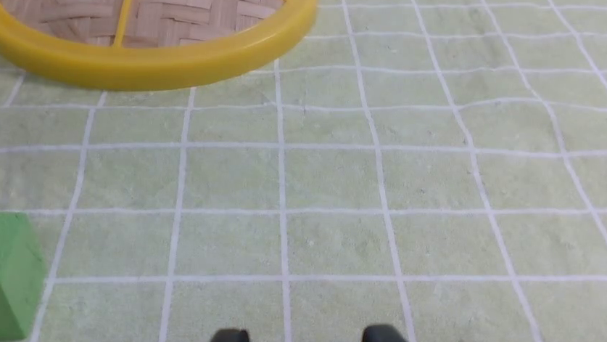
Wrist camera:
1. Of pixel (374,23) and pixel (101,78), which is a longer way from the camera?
Pixel (374,23).
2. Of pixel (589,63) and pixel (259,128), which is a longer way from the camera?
Pixel (589,63).
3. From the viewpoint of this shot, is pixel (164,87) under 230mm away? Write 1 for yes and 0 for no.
0
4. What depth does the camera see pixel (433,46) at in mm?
409mm.
